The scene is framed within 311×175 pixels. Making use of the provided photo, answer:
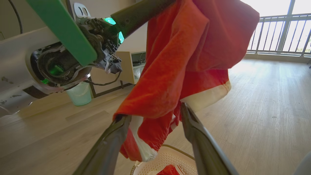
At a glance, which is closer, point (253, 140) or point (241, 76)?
point (253, 140)

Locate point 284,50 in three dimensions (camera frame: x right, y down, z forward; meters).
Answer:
(2.705, -0.778, 2.420)

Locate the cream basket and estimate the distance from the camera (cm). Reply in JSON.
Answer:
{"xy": [165, 155], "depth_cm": 52.0}

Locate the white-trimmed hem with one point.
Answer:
(206, 94)

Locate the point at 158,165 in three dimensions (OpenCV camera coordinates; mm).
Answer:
(14, 358, 552)

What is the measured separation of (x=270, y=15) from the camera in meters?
2.40

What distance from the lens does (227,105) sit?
1070 millimetres

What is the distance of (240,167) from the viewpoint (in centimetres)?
57.4

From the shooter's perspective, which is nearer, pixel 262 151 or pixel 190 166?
pixel 190 166

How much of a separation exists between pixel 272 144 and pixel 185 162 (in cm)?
59.7

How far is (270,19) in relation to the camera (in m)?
2.43

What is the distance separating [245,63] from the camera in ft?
7.67

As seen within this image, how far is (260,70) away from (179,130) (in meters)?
1.97

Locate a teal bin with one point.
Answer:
[79,93]

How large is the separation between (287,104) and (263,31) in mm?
2417

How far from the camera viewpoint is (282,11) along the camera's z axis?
2248 mm

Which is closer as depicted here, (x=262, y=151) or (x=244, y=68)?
(x=262, y=151)

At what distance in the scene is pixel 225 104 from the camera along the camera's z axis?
1071 mm

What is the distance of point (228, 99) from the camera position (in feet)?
3.78

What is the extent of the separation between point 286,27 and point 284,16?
22.6cm
